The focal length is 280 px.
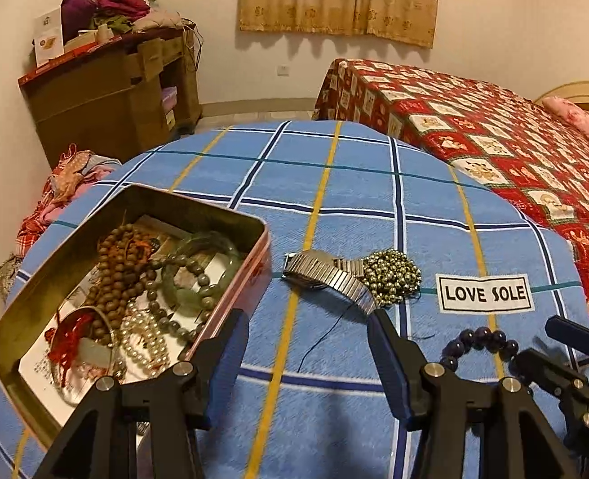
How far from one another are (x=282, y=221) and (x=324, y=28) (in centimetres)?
198.6

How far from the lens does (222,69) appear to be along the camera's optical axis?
176.7 cm

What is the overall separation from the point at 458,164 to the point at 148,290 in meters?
0.45

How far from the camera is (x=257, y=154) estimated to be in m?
0.33

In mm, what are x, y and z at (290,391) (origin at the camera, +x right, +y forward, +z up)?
(-3, 145, -89)

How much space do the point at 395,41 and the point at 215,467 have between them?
95.89 inches

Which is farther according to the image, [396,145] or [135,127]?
[135,127]

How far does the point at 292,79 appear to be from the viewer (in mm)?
1904

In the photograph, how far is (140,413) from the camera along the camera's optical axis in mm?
62

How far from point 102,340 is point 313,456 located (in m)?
0.15

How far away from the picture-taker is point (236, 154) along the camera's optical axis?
325 millimetres

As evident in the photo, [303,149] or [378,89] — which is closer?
[303,149]

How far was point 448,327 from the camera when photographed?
17.1 centimetres

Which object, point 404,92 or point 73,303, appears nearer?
point 73,303

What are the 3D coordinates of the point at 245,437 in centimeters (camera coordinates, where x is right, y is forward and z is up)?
(-2.8, 12.3, -10.9)

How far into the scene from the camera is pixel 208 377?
0.242ft

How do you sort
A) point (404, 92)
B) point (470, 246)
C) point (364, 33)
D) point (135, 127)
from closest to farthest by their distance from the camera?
1. point (470, 246)
2. point (404, 92)
3. point (135, 127)
4. point (364, 33)

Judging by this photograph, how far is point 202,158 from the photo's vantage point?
32.0 centimetres

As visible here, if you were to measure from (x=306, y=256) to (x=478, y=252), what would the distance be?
0.528 ft

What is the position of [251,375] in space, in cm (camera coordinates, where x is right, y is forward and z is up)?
(-2.6, 15.2, -8.2)

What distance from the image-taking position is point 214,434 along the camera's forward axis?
0.12 meters

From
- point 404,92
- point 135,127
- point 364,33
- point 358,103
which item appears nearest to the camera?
point 404,92
